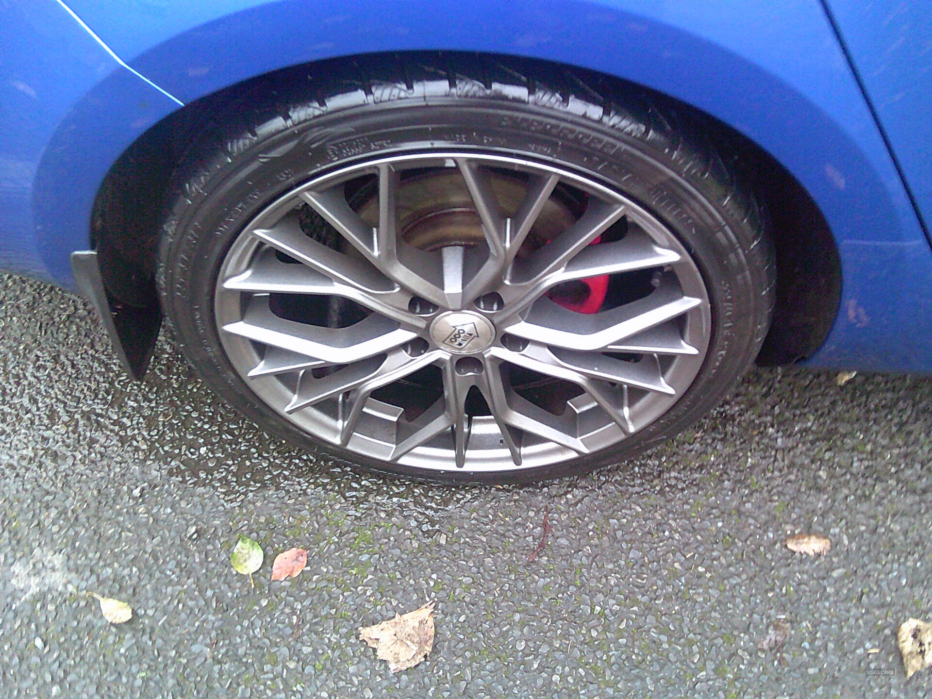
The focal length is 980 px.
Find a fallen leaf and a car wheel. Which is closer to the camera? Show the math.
Fallen leaf: pixel (403, 638), depth ~ 106.6 cm
Car wheel: pixel (465, 268), depth ~ 95.9 cm
Depths: 95.9 < 106.6
Answer: car wheel
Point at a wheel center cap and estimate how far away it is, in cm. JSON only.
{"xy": [462, 332], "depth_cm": 98.2}
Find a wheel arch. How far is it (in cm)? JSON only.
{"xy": [170, 147], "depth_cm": 93.1}
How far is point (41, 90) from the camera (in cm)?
81.5
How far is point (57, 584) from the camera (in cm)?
109.9
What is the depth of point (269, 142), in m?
0.856
